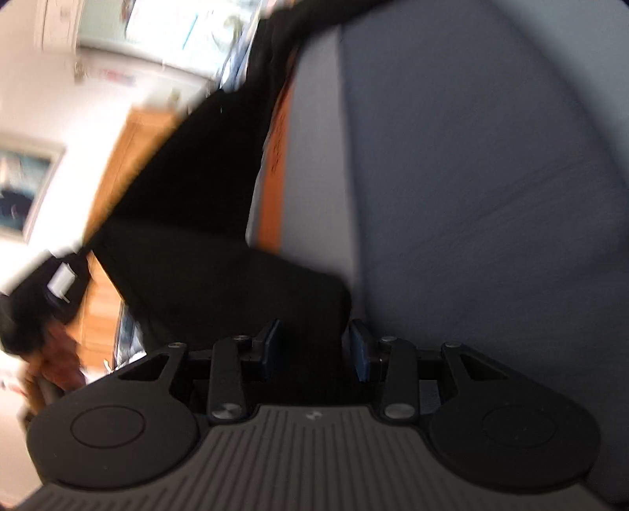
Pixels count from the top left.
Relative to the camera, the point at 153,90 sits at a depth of one hundred ninety-six centimetres.
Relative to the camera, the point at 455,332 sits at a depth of twelve centimetres.
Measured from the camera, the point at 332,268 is twenty-one centimetres away.
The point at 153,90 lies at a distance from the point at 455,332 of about two hundred seventy-six centimetres.
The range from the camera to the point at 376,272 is seventeen centimetres.
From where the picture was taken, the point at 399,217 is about sixteen centimetres away.
